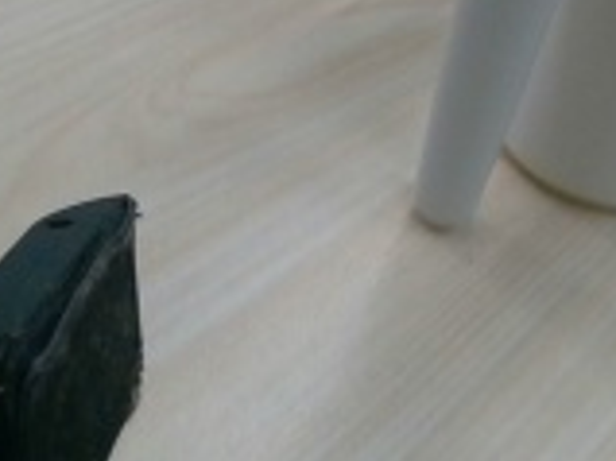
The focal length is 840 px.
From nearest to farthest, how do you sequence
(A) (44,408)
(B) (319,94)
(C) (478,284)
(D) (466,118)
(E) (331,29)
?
(A) (44,408)
(D) (466,118)
(C) (478,284)
(B) (319,94)
(E) (331,29)

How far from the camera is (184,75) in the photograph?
0.848 feet

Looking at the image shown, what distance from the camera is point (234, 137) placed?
0.24m

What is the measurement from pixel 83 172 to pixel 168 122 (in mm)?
31

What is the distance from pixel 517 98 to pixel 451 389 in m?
0.07

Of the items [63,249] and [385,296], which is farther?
[385,296]

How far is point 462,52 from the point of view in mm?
184

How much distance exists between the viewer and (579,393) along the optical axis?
0.20m

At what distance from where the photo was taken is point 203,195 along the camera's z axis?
0.23m

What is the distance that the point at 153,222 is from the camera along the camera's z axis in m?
0.22

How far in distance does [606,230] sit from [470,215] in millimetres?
42

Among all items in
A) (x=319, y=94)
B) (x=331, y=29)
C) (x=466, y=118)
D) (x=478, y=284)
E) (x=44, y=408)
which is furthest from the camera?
(x=331, y=29)

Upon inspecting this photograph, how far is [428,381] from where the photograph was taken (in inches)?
7.73

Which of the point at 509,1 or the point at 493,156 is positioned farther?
the point at 493,156

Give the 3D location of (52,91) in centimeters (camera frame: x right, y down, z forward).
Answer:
(-7.5, -4.1, 24.6)

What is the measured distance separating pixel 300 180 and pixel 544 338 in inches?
3.07

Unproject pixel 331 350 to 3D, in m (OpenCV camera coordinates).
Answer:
(0.006, 0.028, 0.199)

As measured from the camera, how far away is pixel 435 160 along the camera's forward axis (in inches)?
8.39

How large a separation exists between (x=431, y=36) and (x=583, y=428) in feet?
0.50

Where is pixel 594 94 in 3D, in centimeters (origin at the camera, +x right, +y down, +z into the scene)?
(7.3, -3.5, 21.1)

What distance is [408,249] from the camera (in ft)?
0.73

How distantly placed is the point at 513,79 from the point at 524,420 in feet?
0.25

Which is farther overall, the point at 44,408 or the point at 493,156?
the point at 493,156
